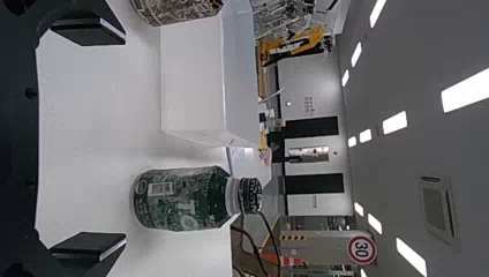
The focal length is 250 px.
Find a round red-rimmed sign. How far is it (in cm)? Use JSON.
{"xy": [362, 246], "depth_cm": 414.7}
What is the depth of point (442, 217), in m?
3.284
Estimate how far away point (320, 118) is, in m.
9.252
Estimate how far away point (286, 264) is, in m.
4.087
